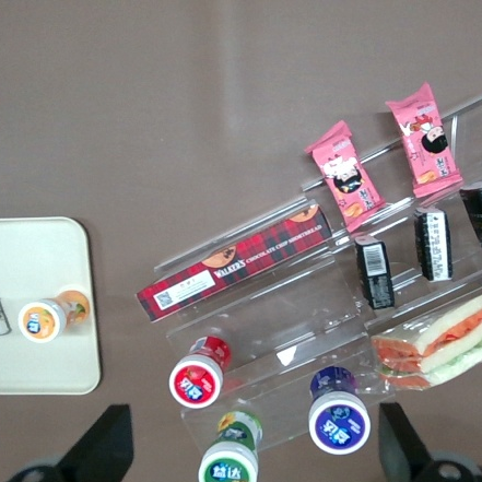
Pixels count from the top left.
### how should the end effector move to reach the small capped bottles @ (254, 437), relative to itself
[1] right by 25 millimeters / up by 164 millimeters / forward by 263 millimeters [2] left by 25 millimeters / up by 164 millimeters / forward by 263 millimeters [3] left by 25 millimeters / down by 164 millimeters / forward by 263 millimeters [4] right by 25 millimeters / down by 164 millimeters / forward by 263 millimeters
[3]

